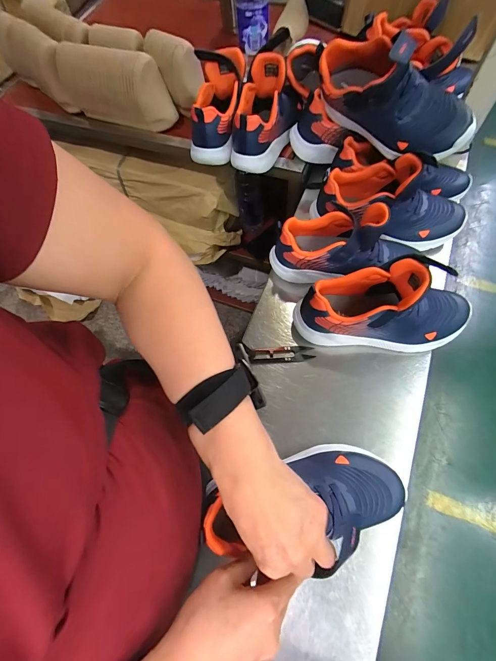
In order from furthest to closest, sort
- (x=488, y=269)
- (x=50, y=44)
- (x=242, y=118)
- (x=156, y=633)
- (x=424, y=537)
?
1. (x=50, y=44)
2. (x=488, y=269)
3. (x=242, y=118)
4. (x=424, y=537)
5. (x=156, y=633)

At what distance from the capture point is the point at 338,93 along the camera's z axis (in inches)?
17.00

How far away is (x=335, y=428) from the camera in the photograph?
41.5 cm

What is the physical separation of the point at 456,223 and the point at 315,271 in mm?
235

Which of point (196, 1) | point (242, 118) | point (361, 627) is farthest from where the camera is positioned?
point (196, 1)

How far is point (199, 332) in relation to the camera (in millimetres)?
249

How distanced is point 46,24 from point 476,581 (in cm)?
125.2

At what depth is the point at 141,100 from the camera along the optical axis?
1.999 ft

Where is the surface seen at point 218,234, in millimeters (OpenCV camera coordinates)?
(-76, -251, 816)

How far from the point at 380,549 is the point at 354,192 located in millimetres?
516

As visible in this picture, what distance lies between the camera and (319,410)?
0.430m

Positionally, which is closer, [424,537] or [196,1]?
[424,537]

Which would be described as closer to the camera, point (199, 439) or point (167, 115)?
point (199, 439)

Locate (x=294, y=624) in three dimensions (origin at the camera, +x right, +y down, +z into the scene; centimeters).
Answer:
(5.3, 33.1, 35.0)

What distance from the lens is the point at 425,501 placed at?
15.96 inches

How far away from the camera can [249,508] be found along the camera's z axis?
9.53 inches

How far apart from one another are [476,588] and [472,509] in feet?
0.271

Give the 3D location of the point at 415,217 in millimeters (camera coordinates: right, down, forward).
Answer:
(255, -171, 473)

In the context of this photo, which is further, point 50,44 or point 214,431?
point 50,44

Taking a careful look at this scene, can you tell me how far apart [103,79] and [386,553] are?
0.898 m

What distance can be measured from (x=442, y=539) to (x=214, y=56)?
31.66 inches

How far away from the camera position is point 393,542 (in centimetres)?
37.5

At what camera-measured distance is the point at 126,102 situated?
2.021ft
